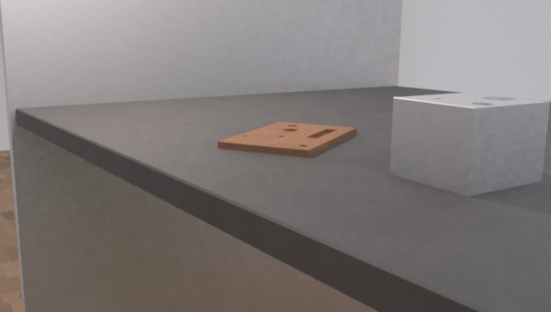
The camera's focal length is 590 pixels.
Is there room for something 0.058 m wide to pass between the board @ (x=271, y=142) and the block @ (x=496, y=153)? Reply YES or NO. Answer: YES
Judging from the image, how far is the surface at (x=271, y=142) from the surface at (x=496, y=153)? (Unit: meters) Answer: 0.264 m
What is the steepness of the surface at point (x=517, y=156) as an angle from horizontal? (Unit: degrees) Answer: 90 degrees
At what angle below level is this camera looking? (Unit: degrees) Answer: 12 degrees
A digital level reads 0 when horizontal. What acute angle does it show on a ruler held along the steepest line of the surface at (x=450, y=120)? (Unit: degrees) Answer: 90 degrees
